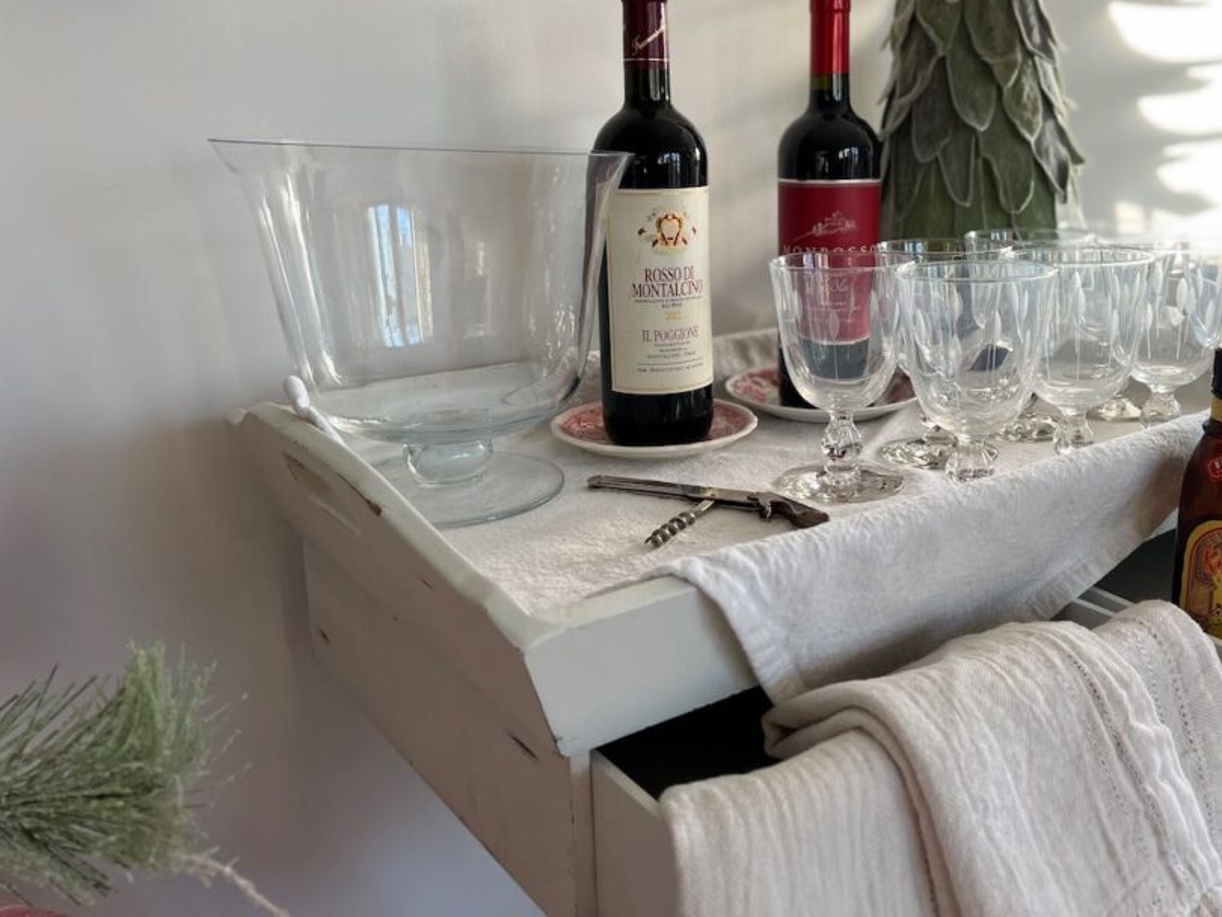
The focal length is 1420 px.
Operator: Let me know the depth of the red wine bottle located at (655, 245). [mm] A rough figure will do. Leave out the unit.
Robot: 857
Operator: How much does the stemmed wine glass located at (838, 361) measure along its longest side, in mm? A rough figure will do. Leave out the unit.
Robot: 147
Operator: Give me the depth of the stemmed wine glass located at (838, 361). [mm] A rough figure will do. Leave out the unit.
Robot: 836
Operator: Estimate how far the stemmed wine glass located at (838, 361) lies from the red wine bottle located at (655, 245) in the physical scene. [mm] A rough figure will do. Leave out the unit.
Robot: 132
